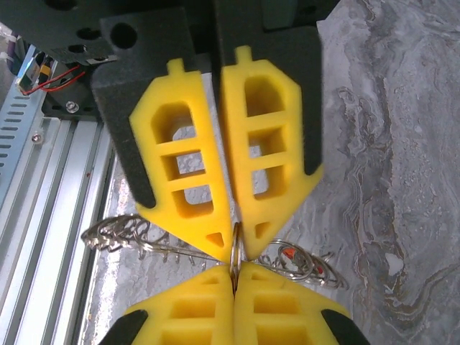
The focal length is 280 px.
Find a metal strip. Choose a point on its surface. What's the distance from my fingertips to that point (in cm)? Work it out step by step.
Where the fingertips would meet: pixel (234, 279), depth ≈ 9.3 cm
Metal strip: pixel (47, 289), depth ≈ 24.9 cm
Forward = object depth - fingertip depth = 24.9 - 9.3 = 15.6 cm
Right of the fingertips ≈ -16.6 cm
Down from the fingertips ≈ 6.9 cm
Total distance = sqrt(forward^2 + right^2 + down^2) = sqrt(15.6^2 + (-16.6)^2 + 6.9^2) = 23.8 cm
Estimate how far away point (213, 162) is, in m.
0.077
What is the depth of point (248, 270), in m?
0.085
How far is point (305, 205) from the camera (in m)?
0.300
